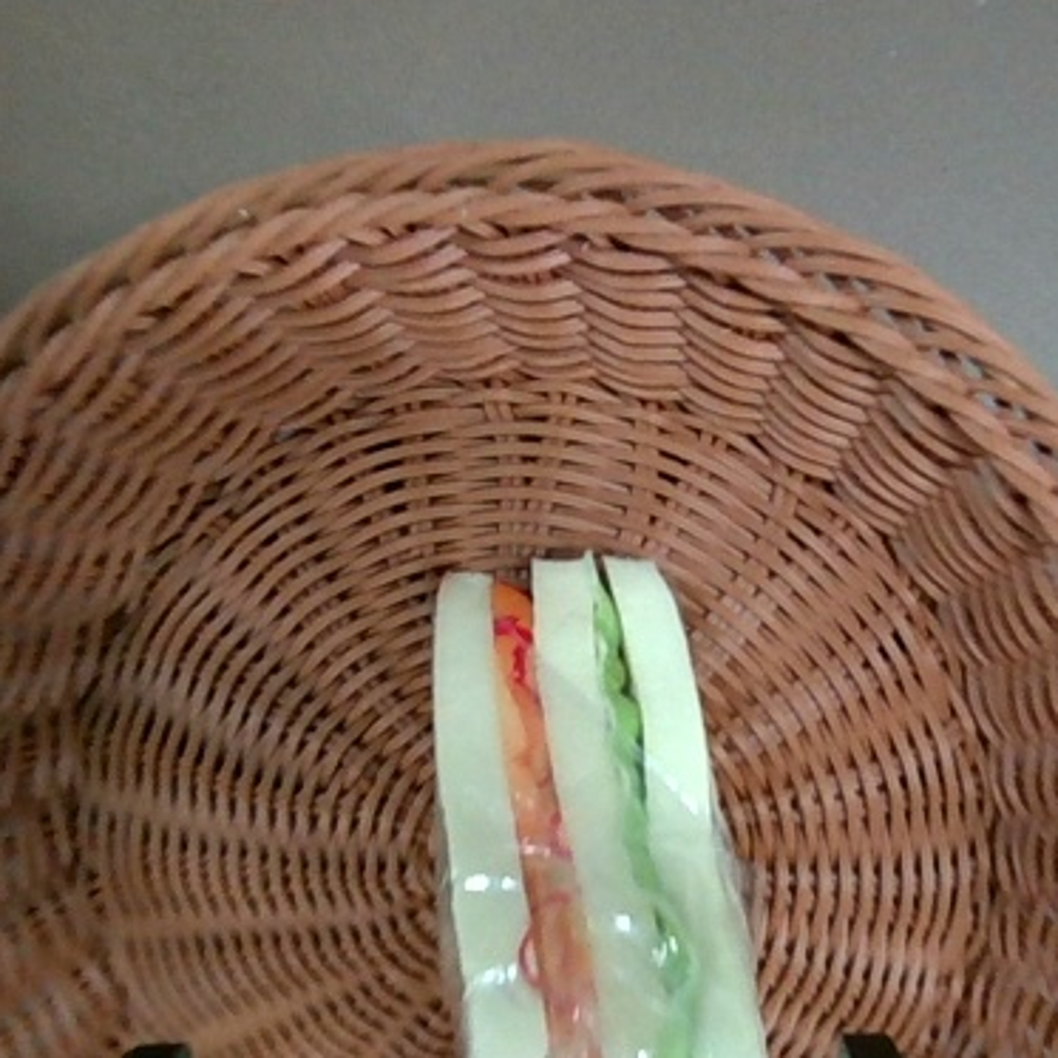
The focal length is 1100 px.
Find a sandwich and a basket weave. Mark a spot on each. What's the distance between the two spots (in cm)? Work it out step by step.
Sandwich: pixel (614, 1045), depth ≈ 17.2 cm
Basket weave: pixel (109, 767), depth ≈ 25.7 cm
Offset in the image plane ≈ 12.9 cm
Depth offset = 25.7 − 17.2 = 8.5 cm
Total distance = √(offset in the image plane² + depth offset²) = √(12.9² + 8.5²) = 15.4 cm
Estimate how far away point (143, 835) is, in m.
0.26
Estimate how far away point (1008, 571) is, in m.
0.22
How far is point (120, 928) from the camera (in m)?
0.27
